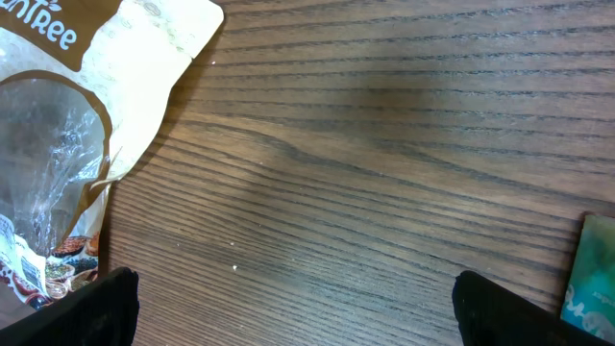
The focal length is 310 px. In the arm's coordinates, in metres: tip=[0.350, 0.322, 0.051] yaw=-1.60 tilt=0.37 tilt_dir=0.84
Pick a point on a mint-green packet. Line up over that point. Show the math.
Mint-green packet: pixel (588, 308)
Spot straight below the gripper: (339, 222)
Error right in the picture ≈ 0.095 m
Error up in the picture ≈ -0.017 m
Picture right, in the arm's axes = (cos(yaw), sin(yaw)) = (cos(-1.60), sin(-1.60)) = (-0.029, -1.000)
Picture up, in the arm's axes = (-sin(yaw), cos(yaw)) = (1.000, -0.029)
Move = error right × picture right + error up × picture up = 0.095 × (-0.029, -1.000) + (-0.017) × (1.000, -0.029) = (-0.020, -0.095) m
Target = tip + move = (0.350, 0.322) + (-0.020, -0.095) = (0.330, 0.227) m
Length of the move = √((-0.020)² + (-0.095)²) = 0.097 m
Lined up before the move (within 0.02 m)? 0.097 ≥ 0.02, so no
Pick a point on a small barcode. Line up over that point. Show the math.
Small barcode: pixel (31, 270)
Spot straight below the gripper: (339, 222)
Error right in the picture ≈ -0.176 m
Error up in the picture ≈ -0.039 m
Picture right, in the arm's axes = (cos(yaw), sin(yaw)) = (cos(-1.60), sin(-1.60)) = (-0.029, -1.000)
Picture up, in the arm's axes = (-sin(yaw), cos(yaw)) = (1.000, -0.029)
Move = error right × picture right + error up × picture up = -0.176 × (-0.029, -1.000) + (-0.039) × (1.000, -0.029) = (-0.034, 0.177) m
Target = tip + move = (0.350, 0.322) + (-0.034, 0.177) = (0.316, 0.499) m
Length of the move = √((-0.034)² + 0.177²) = 0.180 m
Lined up before the move (within 0.02 m)? 0.180 ≥ 0.02, so no
